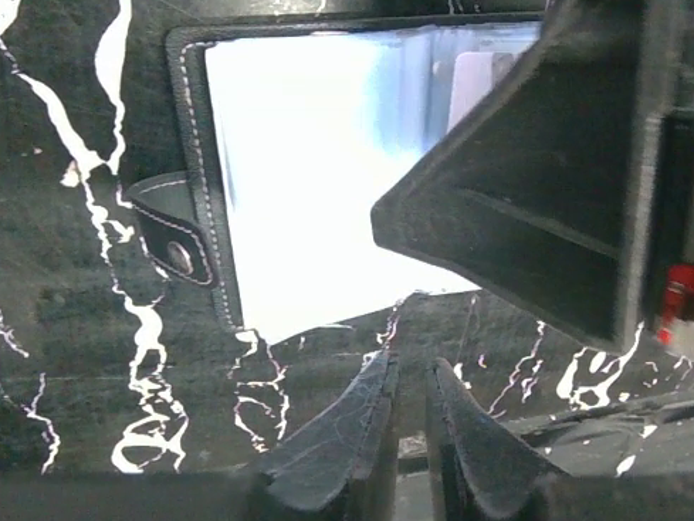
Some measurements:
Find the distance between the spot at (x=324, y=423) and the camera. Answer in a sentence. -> I'd estimate 3.9 in.
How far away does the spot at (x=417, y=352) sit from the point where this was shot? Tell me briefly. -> Roughly 10.3 in from the viewpoint.
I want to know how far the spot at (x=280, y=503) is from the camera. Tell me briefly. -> About 1.6 in.
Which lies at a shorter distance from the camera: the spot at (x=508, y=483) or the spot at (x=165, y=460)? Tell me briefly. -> Should be the spot at (x=508, y=483).
